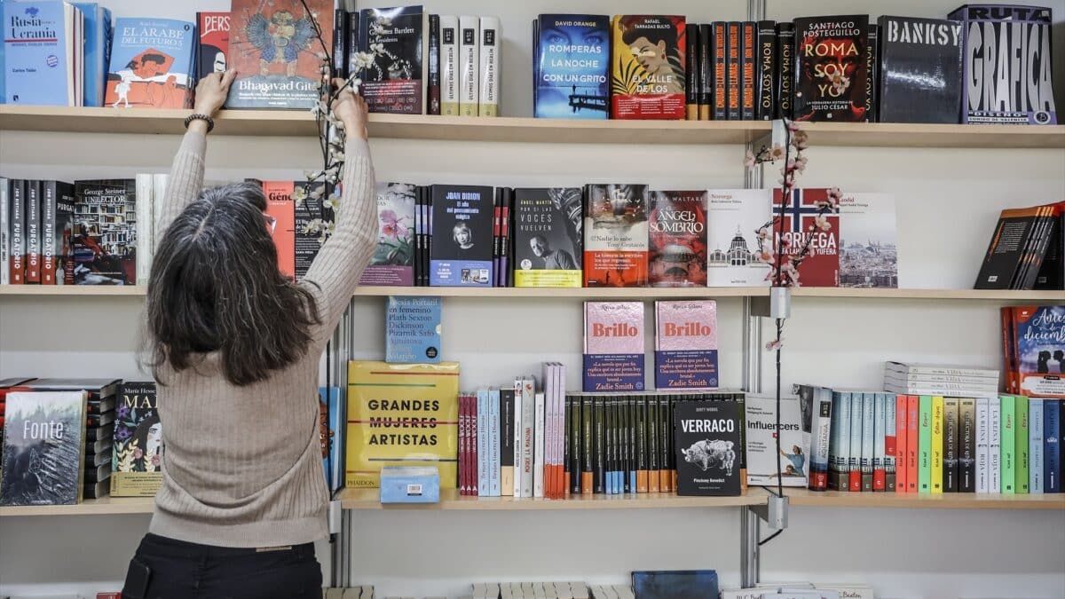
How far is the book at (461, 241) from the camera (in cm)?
215.8
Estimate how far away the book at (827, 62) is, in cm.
216.2
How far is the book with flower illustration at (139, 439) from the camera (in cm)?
207.4
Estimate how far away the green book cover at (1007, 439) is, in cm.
223.0
